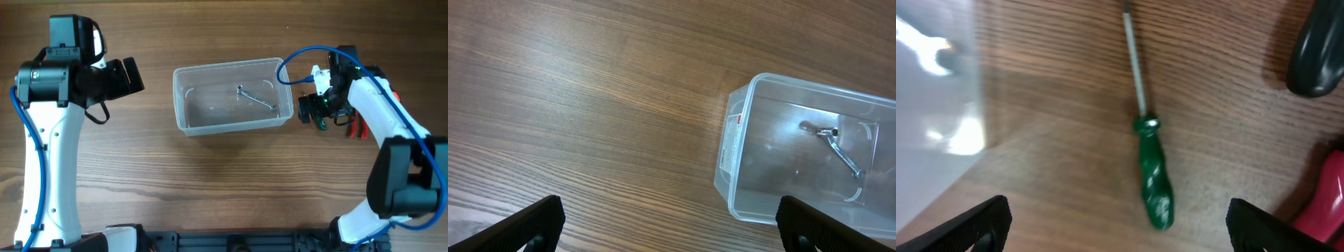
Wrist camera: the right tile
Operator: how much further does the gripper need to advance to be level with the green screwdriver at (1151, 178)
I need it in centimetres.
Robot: 3.3
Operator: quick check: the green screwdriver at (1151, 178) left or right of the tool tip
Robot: right
